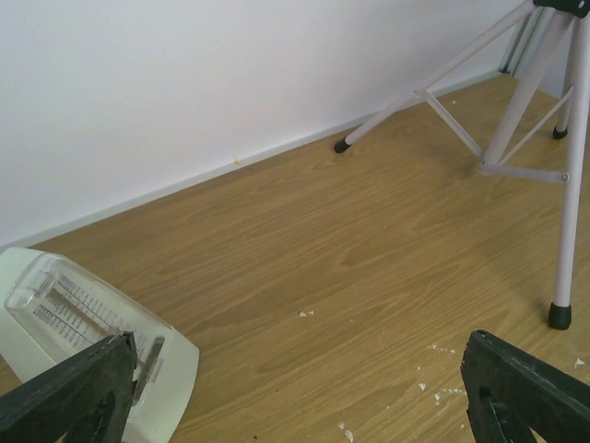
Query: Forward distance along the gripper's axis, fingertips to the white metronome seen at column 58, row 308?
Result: That'd be 9.9 cm.
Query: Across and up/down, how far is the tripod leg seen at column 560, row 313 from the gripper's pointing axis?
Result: To line the gripper up with the tripod leg seen at column 560, row 313 in its own frame, it should move 27.1 cm right and 16.6 cm down.
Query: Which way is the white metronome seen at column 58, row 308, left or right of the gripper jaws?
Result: It's left for the white metronome seen at column 58, row 308.
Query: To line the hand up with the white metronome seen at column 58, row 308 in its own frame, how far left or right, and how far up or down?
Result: The gripper should go 14.0 cm left and 6.4 cm down.
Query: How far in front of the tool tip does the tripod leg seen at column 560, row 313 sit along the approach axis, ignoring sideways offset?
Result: About 22.0 cm along the axis.
